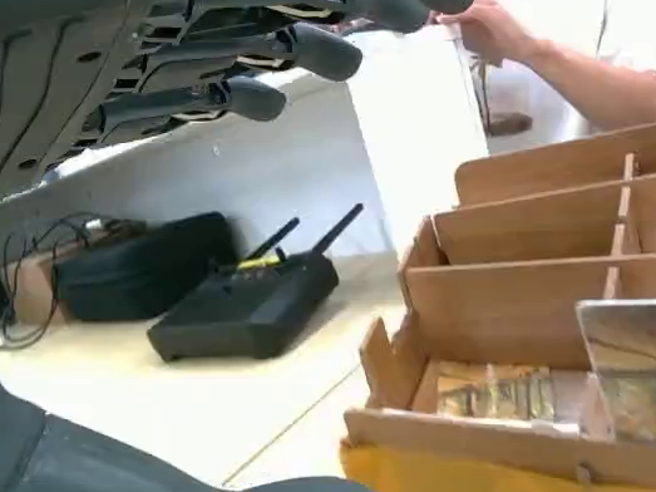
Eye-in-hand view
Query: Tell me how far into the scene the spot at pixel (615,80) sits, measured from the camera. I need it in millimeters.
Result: 647 millimeters.
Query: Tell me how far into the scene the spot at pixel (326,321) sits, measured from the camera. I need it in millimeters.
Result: 525 millimeters.
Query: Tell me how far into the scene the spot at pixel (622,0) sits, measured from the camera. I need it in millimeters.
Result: 694 millimeters.
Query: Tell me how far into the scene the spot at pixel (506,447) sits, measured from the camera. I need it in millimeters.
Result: 181 millimeters.
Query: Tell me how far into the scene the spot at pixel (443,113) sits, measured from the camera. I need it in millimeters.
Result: 545 millimeters.
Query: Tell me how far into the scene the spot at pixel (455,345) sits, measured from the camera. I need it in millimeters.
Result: 268 millimeters.
